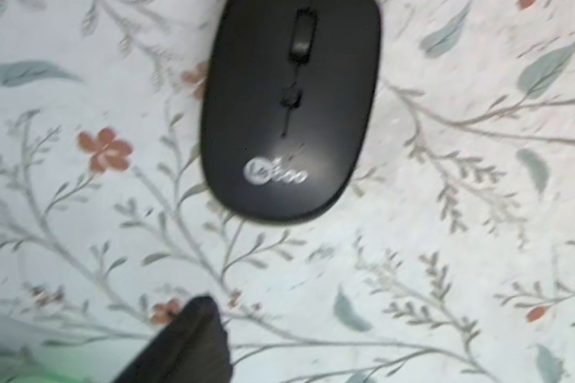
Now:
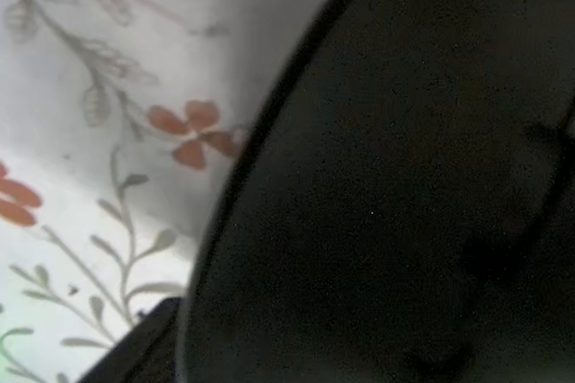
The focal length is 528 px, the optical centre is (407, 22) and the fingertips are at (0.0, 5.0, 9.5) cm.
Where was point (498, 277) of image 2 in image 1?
[302, 62]
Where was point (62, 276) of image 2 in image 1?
[143, 202]
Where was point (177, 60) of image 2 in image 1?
[190, 45]
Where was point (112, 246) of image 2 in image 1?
[169, 168]
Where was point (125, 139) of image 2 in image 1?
[171, 94]
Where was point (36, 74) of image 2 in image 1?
[131, 72]
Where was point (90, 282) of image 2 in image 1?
[158, 202]
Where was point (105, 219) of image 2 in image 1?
[164, 149]
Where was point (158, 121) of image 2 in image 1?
[185, 78]
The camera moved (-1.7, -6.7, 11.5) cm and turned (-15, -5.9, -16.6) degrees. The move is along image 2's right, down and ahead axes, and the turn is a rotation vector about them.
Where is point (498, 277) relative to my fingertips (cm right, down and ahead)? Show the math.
Match in image 1: (302, 62)
Lens distortion: small
Without the rotation = (302, 62) rotated by (15, 5.9, 16.6) degrees = (369, -99)
Parallax in y = -99 - 277 = -376 px
Pixels from centre = -99 - 22 = -121 px
Depth = (focal length × move down - pixels from centre × move ahead) / parallax = (528 × (-6.7) - (-121) × 11.5) / (-376) = (-3537.6 - (-1391.5)) / (-376) = -2146.1 / (-376) = 5.7 cm
Right of the camera ≈ 1.0 cm
Down from the camera ≈ 2.6 cm
Offset = (right, down, depth) - fingertips = (1.0, 2.6, 5.7) - (0.0, 5.0, 9.5) = (1.0, -2.4, -3.8) cm
Would the fingertips close on that exact spot? no
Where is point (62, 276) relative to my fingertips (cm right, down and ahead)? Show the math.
Match in image 1: (143, 202)
Lens distortion: small
Without the rotation = (143, 202) rotated by (15, 5.9, 16.6) degrees = (197, -13)
Parallax in y = -13 - 276 = -289 px
Pixels from centre = -13 - 22 = -35 px
Depth = (focal length × move down - pixels from centre × move ahead) / parallax = (528 × (-6.7) - (-35) × 11.5) / (-289) = (-3537.6 - (-402.5)) / (-289) = -3135.1 / (-289) = 10.8 cm
Right of the camera ≈ -7.0 cm
Down from the camera ≈ 4.9 cm
Offset = (right, down, depth) - fingertips = (-7.0, 4.9, 10.8) - (0.0, 5.0, 9.5) = (-7.0, -0.1, 1.3) cm
Would the fingertips close on that exact spot? no
